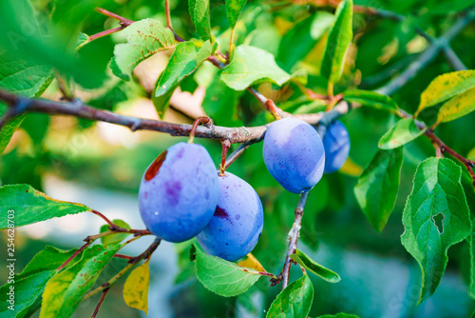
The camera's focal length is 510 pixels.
Side to side, the width of the yellow leaf seen at x=138, y=288 is about 1.3 cm.
The distance between the lens and the plum seen at x=179, y=192 is 20.5 cm.
To grasp the plum seen at x=179, y=192, the gripper must open about 3.2 cm.
The thin twig seen at x=292, y=241 is approximately 0.4 cm in width.
